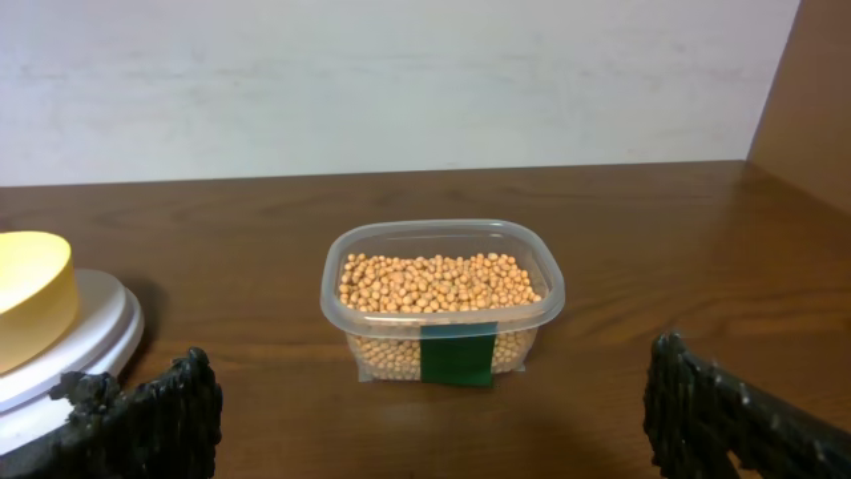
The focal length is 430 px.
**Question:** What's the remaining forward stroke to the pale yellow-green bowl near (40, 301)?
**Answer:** In the gripper's forward direction, the gap from the tips to the pale yellow-green bowl near (40, 301) measures 0.147m.

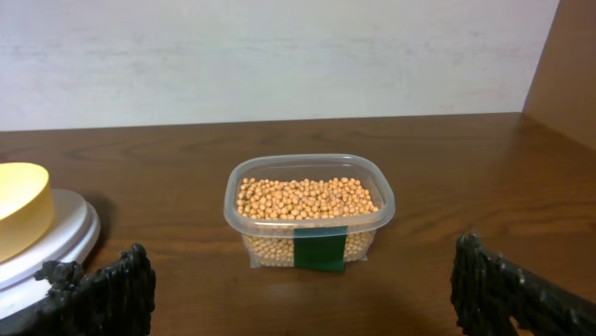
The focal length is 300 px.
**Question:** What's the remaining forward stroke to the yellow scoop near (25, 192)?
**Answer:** In the gripper's forward direction, the gap from the tips to the yellow scoop near (25, 192) measures 0.172m.

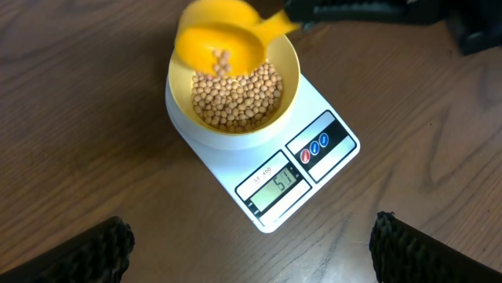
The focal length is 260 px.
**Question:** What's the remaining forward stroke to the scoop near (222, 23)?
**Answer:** In the gripper's forward direction, the gap from the tips to the scoop near (222, 23) measures 0.107m.

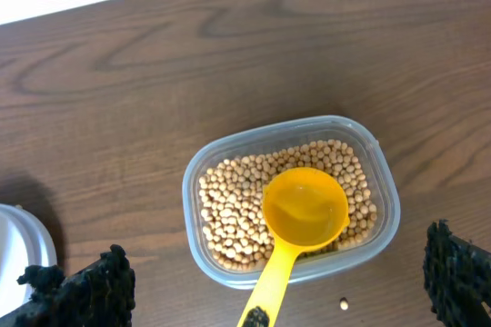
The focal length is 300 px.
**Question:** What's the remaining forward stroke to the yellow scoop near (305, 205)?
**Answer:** In the gripper's forward direction, the gap from the tips to the yellow scoop near (305, 205) measures 0.126m.

